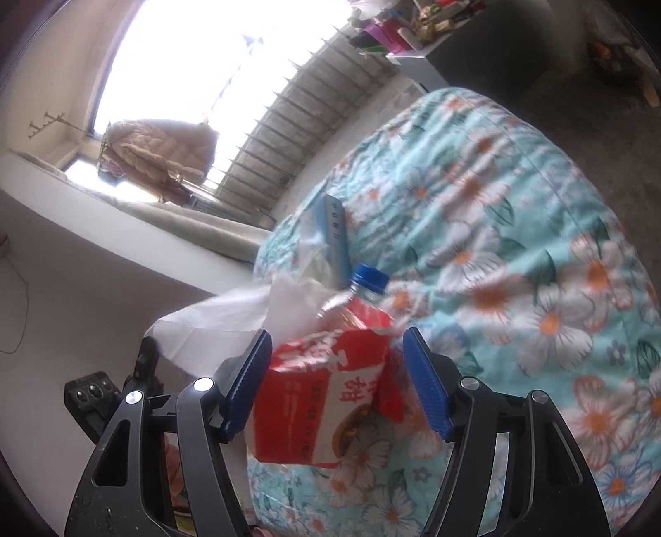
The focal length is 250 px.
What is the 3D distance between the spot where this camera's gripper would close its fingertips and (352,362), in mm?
49

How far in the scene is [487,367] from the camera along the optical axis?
0.508ft

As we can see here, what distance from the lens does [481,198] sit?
7.69 inches

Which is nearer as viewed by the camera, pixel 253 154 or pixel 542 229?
pixel 542 229

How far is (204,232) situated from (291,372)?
139.6 cm

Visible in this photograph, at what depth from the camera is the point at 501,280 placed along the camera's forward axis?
166 millimetres

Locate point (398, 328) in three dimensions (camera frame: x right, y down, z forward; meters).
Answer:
(0.058, 0.054, 0.237)

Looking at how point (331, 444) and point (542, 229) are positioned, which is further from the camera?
point (331, 444)

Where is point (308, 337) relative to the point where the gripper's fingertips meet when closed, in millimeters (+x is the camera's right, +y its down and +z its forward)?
(-22, 10, 49)

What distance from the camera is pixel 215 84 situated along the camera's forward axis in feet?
4.833

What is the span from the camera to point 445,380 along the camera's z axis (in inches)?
3.05

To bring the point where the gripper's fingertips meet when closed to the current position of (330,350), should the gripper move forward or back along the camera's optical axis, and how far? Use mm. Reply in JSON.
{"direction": "forward", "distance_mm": 38}

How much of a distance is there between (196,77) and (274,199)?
4.773 ft

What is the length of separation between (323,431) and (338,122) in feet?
7.270

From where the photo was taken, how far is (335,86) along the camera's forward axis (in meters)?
1.641

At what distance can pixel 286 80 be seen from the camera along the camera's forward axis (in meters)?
1.562

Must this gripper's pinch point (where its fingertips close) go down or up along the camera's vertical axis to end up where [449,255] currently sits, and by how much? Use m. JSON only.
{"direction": "up", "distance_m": 0.052}

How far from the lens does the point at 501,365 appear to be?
14.7 cm

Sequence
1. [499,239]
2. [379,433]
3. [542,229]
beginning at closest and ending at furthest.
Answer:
[542,229] < [499,239] < [379,433]

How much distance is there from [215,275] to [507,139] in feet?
4.526

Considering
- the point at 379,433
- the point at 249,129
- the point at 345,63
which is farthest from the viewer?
the point at 249,129

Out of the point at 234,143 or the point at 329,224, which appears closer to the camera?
the point at 329,224

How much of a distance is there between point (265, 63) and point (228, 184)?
1200 mm

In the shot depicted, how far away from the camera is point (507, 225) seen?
170 millimetres

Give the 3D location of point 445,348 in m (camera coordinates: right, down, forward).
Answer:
(0.088, 0.062, 0.189)

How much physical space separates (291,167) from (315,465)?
2.332 metres

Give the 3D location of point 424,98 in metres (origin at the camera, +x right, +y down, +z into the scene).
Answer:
(0.131, -0.264, 0.306)
